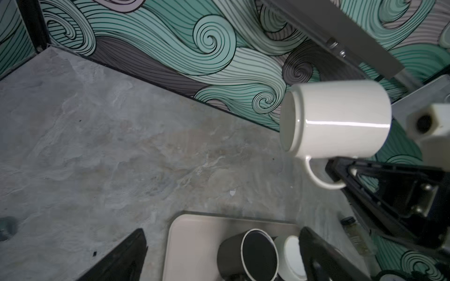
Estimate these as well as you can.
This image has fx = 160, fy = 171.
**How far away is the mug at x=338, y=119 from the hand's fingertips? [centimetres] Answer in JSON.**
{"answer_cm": 14.4}

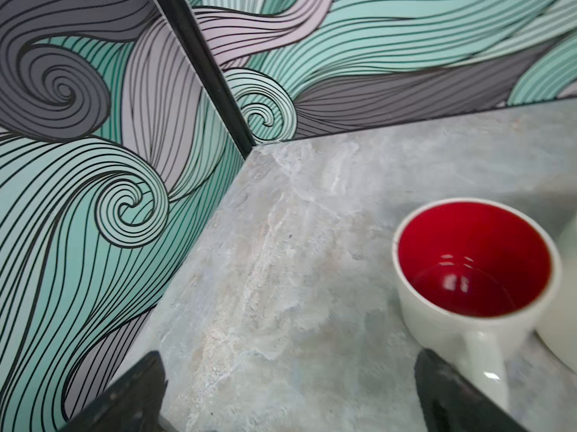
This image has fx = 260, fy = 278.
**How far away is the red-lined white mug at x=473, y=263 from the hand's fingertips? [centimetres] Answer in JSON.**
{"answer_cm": 18.3}

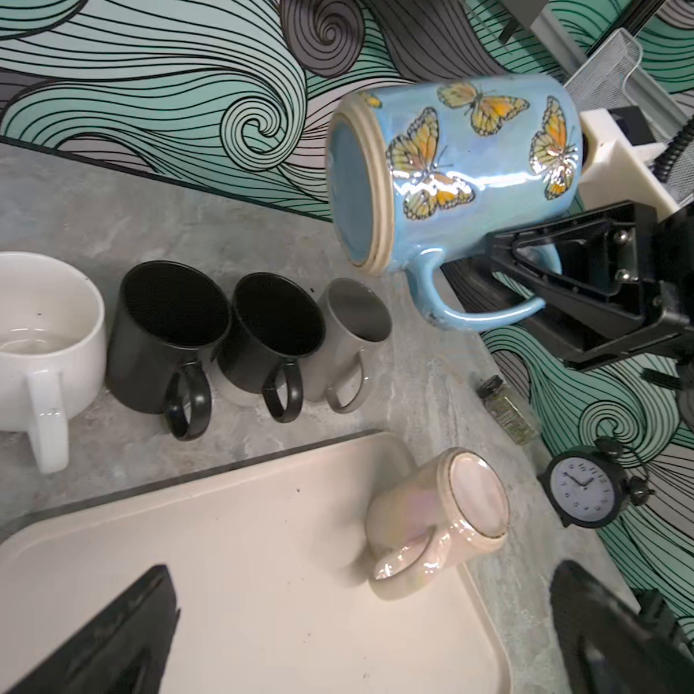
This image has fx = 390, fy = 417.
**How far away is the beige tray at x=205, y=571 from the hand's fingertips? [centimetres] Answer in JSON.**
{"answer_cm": 25.4}

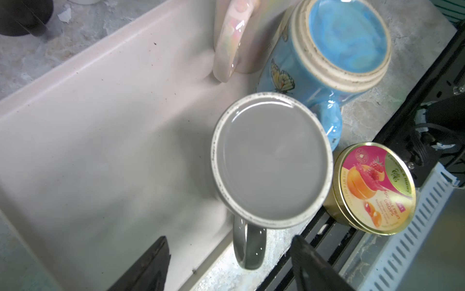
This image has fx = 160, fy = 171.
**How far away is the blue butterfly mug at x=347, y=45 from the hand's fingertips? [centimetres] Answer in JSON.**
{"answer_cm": 15.3}

